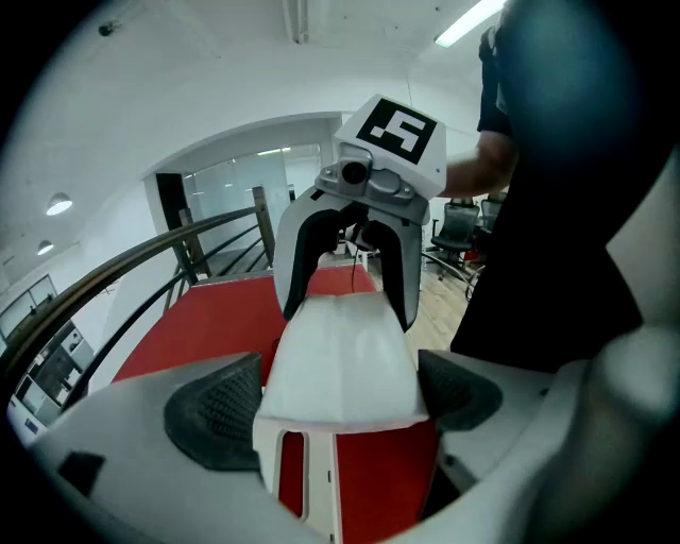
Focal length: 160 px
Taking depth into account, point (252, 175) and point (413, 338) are 4.79 metres apart.
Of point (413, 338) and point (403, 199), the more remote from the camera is point (413, 338).
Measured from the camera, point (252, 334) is 0.36 metres away.
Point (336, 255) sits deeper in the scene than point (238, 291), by 2.40 metres.
